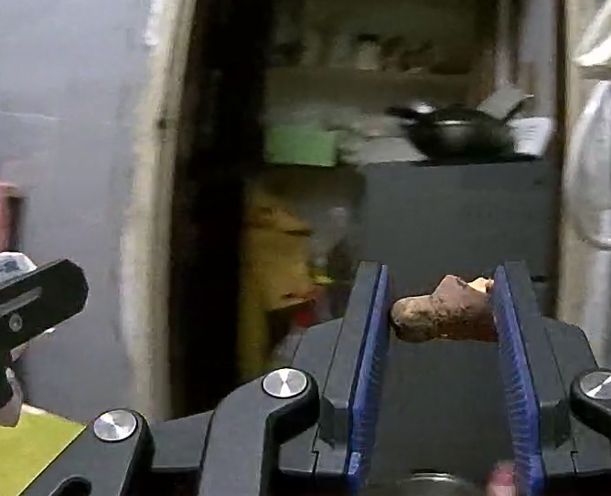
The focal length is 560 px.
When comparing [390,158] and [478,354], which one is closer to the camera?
[478,354]

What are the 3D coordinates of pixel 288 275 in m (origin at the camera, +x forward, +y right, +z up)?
(1.821, -0.056, -0.089)

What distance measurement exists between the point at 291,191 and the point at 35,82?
4.039 ft

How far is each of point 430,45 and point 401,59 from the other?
13.0cm

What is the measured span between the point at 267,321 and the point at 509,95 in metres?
1.128

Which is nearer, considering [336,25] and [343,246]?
[343,246]

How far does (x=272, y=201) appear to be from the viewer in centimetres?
185.8

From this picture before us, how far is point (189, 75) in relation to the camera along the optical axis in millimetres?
955

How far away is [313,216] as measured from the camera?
200.3cm

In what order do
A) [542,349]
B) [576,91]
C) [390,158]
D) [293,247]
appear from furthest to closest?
[390,158] → [293,247] → [576,91] → [542,349]

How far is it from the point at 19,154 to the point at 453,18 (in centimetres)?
172.3

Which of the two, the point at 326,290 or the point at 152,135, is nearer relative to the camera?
the point at 152,135

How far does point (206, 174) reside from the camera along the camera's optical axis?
5.253 feet

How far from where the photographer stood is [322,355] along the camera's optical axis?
0.100m

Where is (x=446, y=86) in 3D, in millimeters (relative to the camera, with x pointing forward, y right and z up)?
(2025, 531, 612)

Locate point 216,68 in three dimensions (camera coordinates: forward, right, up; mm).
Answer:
(1657, -287, 536)

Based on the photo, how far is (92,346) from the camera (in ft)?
2.949

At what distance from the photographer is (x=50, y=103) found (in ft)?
2.872

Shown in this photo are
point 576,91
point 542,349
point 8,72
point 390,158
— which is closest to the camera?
point 542,349

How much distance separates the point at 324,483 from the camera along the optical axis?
0.251 feet

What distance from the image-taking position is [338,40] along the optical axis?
6.779 ft

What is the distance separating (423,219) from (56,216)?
73.5 cm

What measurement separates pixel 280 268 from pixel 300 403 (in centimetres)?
173.6
